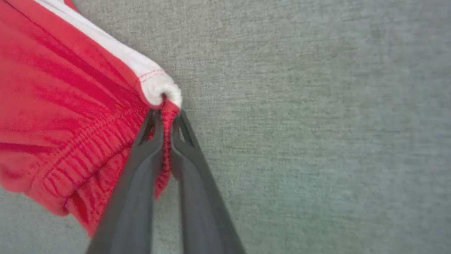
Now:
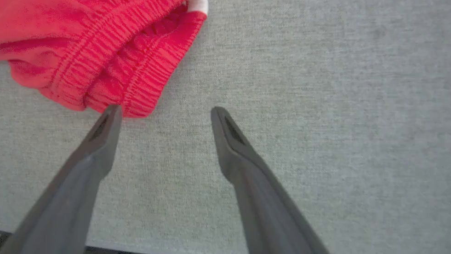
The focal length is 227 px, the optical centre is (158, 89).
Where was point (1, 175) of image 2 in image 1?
[17, 243]
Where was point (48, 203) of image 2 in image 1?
on the gripper
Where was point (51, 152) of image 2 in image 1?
[56, 234]
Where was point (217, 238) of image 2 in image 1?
out of view
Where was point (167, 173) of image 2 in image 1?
out of view
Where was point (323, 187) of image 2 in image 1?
out of view
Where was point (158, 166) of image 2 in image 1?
out of view
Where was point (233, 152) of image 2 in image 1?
on the gripper
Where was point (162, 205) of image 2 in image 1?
out of view
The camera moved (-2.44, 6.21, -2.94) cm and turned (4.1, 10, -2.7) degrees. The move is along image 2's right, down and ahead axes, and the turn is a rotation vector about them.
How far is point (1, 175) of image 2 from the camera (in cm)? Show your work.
Same point in image 1: (17, 243)
Lens distortion: small
With the camera's turn undone = (17, 243) rotated by (-4.1, -10, 2.7) degrees = (-66, 284)
Disparity in y = 284 − 175 = 109 px
Pixels from centre = 284 − 89 = 195 px
Depth = (focal length × move down − pixels from centre × move ahead) ÷ disparity = (227 × 6.21 − 195 × (-2.94)) ÷ 109 = (1409.67 − (-573.3)) ÷ 109 = 1982.97 ÷ 109 = 18.2 cm
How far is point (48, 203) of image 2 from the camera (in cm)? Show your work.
Same point in image 1: it moves with the camera, so can't triangulate
Depth ≈ 6.1 cm
